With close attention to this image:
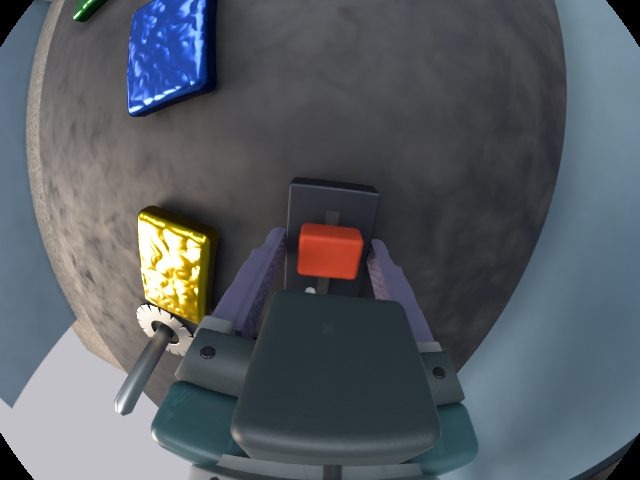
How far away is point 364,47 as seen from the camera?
116mm

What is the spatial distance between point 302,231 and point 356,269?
0.04 meters

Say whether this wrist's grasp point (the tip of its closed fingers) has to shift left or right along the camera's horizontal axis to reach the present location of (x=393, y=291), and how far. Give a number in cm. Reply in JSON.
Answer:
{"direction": "right", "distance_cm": 3.1}

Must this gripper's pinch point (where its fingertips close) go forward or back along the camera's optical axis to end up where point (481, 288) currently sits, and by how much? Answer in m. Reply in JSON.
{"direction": "forward", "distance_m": 0.036}

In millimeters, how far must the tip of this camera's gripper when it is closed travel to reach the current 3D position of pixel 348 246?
40

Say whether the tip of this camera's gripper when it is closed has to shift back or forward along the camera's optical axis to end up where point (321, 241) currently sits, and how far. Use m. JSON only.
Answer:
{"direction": "back", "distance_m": 0.040}

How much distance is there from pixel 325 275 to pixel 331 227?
0.100ft

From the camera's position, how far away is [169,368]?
0.29 meters

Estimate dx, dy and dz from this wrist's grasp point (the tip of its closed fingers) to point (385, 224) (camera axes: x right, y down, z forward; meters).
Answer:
(0.047, -0.015, 0.006)

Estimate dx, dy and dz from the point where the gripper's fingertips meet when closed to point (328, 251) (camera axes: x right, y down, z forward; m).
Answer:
(-0.001, 0.004, -0.037)

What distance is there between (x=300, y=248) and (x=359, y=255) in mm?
35

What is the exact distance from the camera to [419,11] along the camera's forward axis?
0.10 metres

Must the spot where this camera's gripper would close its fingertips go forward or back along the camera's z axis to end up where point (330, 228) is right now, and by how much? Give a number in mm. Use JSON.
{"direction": "back", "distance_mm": 27}

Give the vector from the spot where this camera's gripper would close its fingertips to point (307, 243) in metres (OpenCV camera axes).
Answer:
(-0.013, -0.001, -0.039)

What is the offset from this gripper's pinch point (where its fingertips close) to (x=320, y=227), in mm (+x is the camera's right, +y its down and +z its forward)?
(-5, -10, -28)

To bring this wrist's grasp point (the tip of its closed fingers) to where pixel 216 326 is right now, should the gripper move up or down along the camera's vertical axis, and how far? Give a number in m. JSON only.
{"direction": "down", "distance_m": 0.028}

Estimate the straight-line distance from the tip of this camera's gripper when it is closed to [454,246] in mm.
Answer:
120

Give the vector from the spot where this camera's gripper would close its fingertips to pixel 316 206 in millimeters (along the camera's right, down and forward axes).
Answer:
(-8, -24, -25)

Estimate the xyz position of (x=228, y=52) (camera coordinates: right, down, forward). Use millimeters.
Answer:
(-68, -139, 116)

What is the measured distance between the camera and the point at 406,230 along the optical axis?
17.7cm
